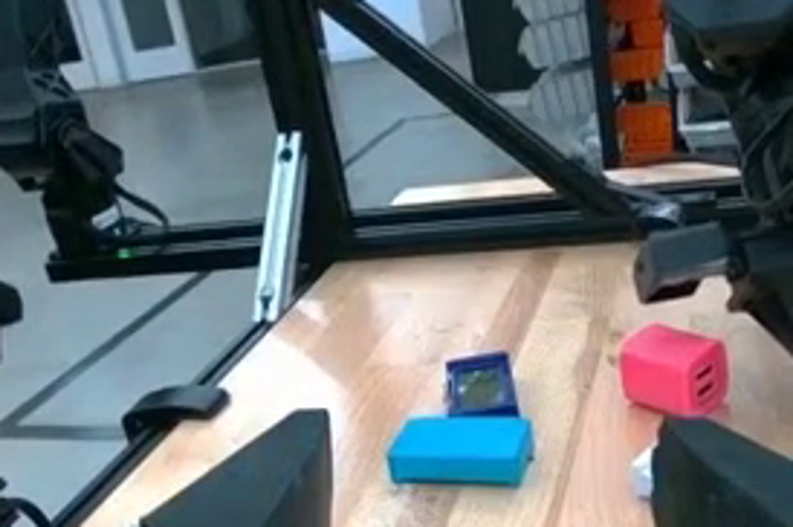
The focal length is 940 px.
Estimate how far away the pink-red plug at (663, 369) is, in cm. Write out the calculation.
Real span ≈ 4.9 cm
Endpoints: (620, 369), (727, 369)
Apparent span = 727 - 620 = 107 px
Depth = focal length × real span / apparent span = 940 × 4.9 / 107 = 43.0 cm
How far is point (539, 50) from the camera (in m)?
2.745
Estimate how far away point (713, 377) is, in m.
0.436
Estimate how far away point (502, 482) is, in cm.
41.6
